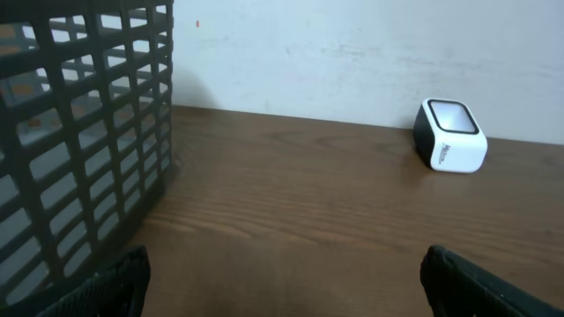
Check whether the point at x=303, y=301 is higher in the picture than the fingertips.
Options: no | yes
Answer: no
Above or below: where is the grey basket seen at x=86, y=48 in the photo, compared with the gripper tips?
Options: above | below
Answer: above
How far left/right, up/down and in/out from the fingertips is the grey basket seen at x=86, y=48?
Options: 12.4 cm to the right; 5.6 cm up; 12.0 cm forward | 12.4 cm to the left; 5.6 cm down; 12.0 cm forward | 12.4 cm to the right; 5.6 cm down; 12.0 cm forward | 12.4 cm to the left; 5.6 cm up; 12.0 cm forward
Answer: 12.4 cm to the left; 5.6 cm up; 12.0 cm forward
